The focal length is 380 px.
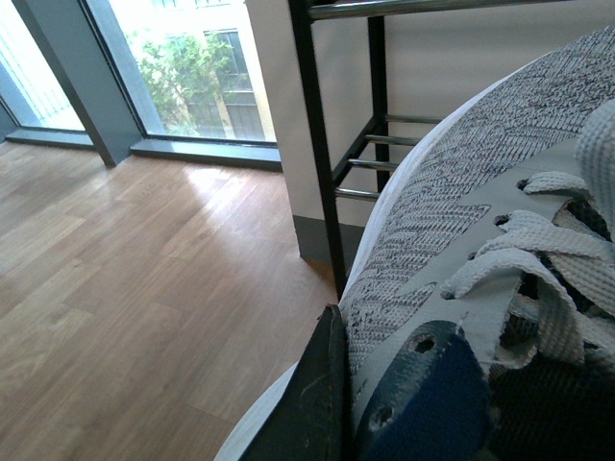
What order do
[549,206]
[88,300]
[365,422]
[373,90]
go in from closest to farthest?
[365,422]
[549,206]
[373,90]
[88,300]

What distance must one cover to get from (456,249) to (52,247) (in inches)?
52.82

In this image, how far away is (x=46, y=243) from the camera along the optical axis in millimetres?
1180

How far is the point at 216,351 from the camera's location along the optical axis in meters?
0.734

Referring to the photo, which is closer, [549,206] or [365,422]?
[365,422]

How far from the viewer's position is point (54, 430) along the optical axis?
0.670 m

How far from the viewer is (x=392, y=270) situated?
9.3cm

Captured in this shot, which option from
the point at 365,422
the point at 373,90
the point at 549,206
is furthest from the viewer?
the point at 373,90

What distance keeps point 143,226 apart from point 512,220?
3.942ft

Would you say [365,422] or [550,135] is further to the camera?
[550,135]

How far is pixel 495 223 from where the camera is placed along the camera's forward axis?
8.9 centimetres

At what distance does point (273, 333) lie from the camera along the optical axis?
744 mm

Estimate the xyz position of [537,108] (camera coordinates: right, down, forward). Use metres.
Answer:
(0.070, -0.039, 0.115)

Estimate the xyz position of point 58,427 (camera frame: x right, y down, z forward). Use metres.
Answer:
(-0.441, 0.342, 0.673)

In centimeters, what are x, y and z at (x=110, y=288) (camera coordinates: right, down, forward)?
(-48.4, 13.2, 94.2)

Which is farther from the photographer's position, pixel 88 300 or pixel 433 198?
pixel 88 300

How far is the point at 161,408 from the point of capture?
0.667 meters

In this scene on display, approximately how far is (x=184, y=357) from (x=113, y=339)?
186 millimetres

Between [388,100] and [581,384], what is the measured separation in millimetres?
523

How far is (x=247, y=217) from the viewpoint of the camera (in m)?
1.086

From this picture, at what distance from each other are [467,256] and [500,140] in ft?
0.158

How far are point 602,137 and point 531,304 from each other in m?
0.032

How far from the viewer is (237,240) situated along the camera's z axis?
1.008 m
